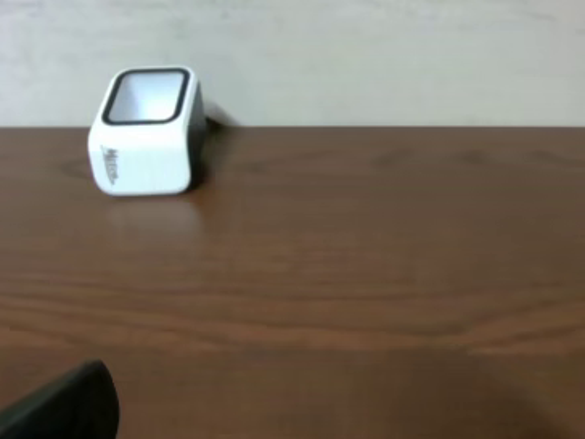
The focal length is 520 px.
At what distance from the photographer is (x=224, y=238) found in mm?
431

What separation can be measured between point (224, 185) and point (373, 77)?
20.7 cm

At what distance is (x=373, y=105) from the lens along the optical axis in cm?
58.5

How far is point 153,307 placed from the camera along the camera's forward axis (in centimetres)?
36.9

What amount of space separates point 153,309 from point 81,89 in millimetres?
370

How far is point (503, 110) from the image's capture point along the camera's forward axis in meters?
0.562

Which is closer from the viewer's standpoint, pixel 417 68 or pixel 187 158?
pixel 187 158

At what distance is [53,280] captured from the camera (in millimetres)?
408

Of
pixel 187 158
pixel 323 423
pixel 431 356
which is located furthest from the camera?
pixel 187 158

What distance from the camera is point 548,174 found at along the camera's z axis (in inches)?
18.60

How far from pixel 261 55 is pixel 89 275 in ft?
0.984

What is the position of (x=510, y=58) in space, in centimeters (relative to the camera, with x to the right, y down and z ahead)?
(23.4, -17.3, 53.0)

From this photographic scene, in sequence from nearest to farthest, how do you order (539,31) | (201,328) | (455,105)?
1. (201,328)
2. (539,31)
3. (455,105)

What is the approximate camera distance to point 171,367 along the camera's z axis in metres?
0.323

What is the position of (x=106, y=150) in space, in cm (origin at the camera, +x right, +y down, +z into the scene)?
(-15.8, -6.0, 47.5)

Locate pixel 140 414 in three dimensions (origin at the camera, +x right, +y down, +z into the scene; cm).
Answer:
(-8.1, 10.5, 29.7)

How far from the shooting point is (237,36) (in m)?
0.569

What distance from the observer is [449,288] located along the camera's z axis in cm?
35.3

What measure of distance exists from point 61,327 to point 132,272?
61mm

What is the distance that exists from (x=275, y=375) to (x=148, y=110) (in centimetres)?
29.4

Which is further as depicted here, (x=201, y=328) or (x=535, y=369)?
(x=201, y=328)

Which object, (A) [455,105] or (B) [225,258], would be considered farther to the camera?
(A) [455,105]

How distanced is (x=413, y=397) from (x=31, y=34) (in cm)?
56.4
